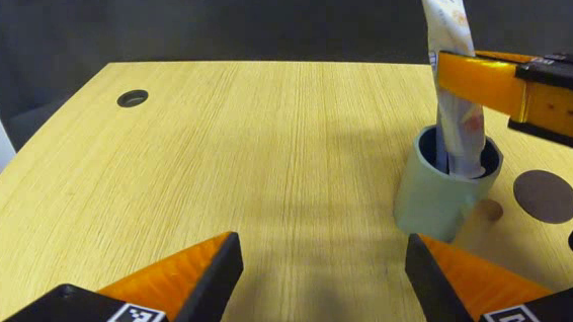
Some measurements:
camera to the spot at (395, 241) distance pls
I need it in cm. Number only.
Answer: 30.7
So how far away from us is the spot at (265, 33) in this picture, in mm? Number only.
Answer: 543
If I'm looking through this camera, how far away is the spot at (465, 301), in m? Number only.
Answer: 0.088
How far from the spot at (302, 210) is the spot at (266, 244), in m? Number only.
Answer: 0.061
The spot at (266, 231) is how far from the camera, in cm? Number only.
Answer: 32.9
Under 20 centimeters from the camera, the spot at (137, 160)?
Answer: no
